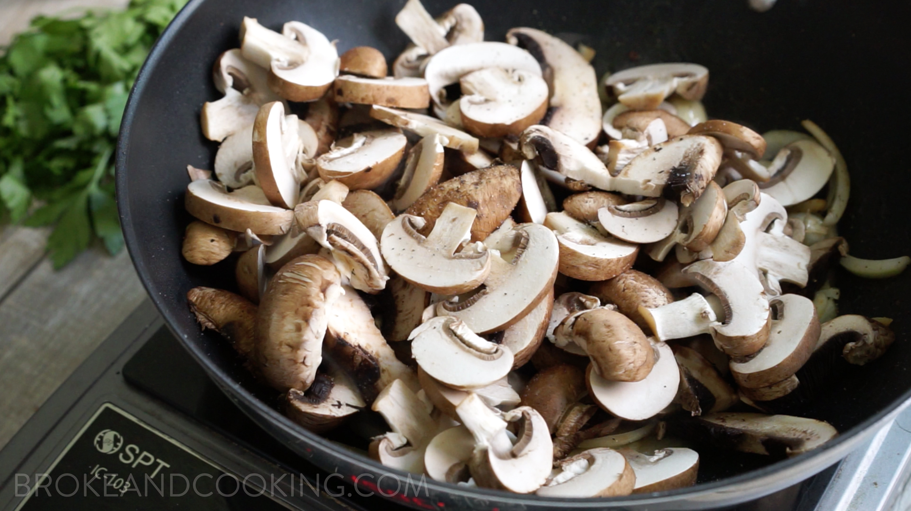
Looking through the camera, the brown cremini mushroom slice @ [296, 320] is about 30 centimeters away.
